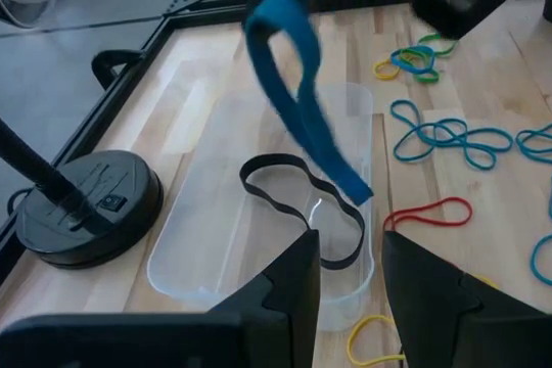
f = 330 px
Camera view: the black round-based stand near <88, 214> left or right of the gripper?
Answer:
left
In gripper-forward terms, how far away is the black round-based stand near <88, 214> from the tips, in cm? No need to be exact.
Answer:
18
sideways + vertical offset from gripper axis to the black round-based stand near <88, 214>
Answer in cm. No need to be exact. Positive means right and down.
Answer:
(-23, 7)
